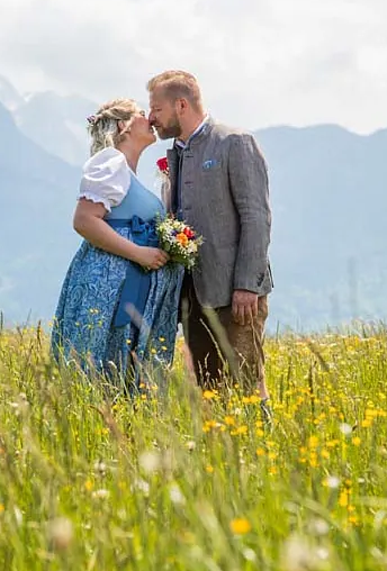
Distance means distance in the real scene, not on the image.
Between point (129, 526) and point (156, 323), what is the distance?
3858 mm

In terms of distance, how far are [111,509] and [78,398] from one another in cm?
255

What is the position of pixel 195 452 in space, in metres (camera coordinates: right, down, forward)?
(0.01, 0.52, 2.99)

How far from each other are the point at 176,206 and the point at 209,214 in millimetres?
402

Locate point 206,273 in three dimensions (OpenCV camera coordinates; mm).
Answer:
(86, -79, 6463)

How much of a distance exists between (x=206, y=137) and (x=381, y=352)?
2.10 metres

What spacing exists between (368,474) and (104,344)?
2.85 meters

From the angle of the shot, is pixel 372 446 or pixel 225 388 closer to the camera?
pixel 372 446

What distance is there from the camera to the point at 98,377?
5.94m

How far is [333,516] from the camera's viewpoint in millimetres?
3031

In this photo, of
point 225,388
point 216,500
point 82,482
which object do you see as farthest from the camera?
point 225,388

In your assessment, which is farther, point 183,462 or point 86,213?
point 86,213

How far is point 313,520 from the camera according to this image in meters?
2.54

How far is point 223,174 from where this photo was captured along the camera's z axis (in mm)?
6344

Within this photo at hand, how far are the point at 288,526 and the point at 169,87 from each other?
163 inches

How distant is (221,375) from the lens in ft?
19.9

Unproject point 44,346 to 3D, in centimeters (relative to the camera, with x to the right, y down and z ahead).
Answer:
(-109, 45, 708)

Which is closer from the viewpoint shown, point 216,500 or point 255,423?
point 216,500

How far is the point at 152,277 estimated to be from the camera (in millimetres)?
6391

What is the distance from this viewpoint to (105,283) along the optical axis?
632 centimetres

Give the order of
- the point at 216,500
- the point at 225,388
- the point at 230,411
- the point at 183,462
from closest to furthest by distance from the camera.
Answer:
the point at 216,500
the point at 183,462
the point at 230,411
the point at 225,388

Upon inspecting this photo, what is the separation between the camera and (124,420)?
208 inches

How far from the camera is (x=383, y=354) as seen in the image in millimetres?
6987
